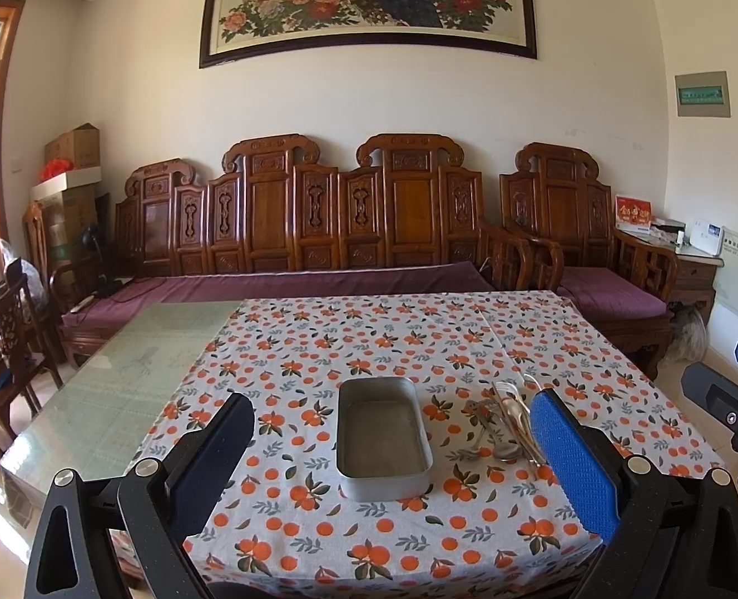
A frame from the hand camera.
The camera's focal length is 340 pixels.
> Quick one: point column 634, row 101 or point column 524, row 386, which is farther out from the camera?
point column 634, row 101
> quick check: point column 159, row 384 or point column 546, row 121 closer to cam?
point column 159, row 384
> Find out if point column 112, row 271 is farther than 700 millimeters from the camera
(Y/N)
Y
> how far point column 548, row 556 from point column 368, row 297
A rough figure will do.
823 millimeters
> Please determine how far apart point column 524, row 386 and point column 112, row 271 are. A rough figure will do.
2147 millimeters
